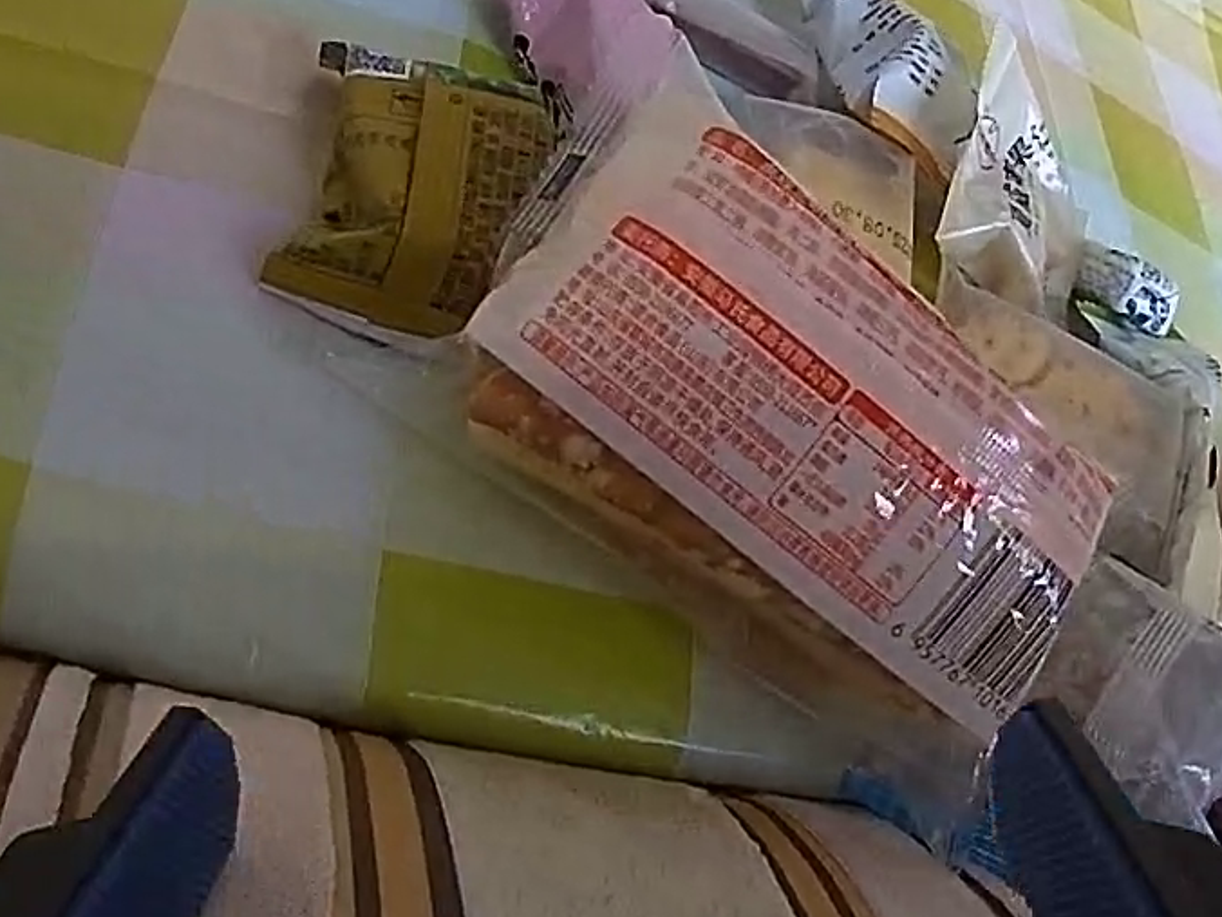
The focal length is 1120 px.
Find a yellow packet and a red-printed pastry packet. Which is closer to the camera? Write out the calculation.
Yellow packet: pixel (436, 152), depth ≈ 18.3 cm
Red-printed pastry packet: pixel (698, 364), depth ≈ 15.5 cm
Compare the depths: 15.5 < 18.3
Answer: red-printed pastry packet
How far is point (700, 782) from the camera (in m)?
0.19
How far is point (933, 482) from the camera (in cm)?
15.7
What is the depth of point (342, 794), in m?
0.14
